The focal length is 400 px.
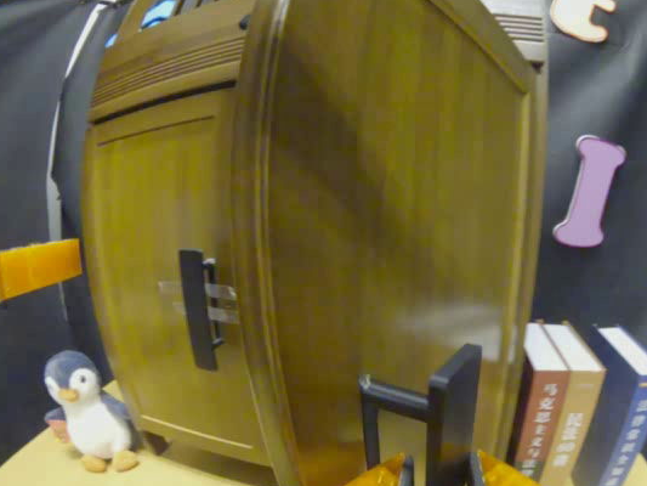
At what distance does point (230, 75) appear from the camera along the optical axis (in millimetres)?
373

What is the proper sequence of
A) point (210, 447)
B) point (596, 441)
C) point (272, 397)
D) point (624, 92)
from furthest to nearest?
point (624, 92), point (210, 447), point (596, 441), point (272, 397)

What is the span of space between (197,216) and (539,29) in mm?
391

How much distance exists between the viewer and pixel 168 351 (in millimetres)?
470

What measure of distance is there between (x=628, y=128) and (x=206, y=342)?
3.772ft

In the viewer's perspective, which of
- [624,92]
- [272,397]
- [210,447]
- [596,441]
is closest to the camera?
[272,397]

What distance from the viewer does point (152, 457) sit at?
577mm

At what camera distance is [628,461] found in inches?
12.66

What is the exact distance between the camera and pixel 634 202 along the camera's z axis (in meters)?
0.851

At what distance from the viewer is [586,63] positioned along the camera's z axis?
0.847 metres

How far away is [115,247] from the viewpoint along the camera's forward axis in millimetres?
465

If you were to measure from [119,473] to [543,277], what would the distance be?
115.2cm

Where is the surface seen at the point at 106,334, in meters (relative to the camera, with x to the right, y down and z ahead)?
(-0.327, 0.127, 0.504)

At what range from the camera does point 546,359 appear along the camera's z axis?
387mm

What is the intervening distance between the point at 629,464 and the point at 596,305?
2.425ft

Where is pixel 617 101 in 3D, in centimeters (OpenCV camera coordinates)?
(76.5, -50.5, 83.2)

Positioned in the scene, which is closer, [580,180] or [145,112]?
[145,112]

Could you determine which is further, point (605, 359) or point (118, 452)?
point (118, 452)

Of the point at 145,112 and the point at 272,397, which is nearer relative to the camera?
the point at 272,397

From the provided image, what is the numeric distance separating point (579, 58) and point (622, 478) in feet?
3.800

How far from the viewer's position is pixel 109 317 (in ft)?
1.619

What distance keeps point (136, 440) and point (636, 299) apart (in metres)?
1.313

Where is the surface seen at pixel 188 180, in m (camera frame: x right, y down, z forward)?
(-0.148, -0.079, 0.410)
